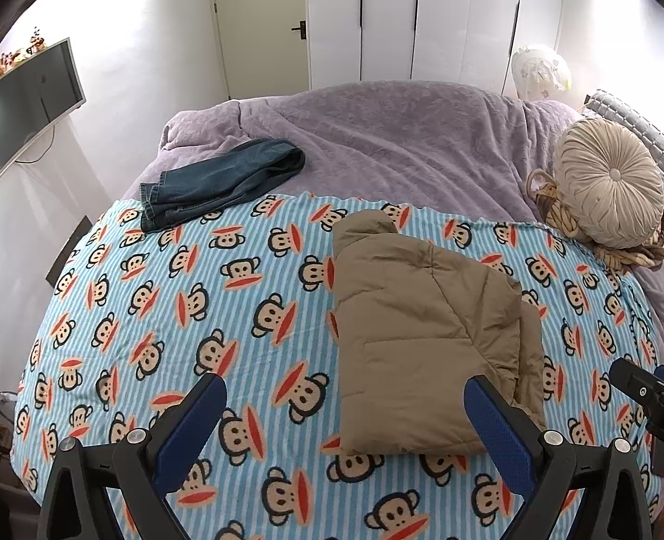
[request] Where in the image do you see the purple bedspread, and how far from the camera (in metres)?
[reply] x=386, y=135, 0.839 meters
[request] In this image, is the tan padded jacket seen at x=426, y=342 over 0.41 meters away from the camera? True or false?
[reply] false
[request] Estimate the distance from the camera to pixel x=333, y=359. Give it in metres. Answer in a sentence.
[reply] The distance from the camera to pixel x=333, y=359 comes out to 0.408 meters.
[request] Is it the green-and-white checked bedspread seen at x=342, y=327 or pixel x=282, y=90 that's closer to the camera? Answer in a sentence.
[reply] I don't see a green-and-white checked bedspread.
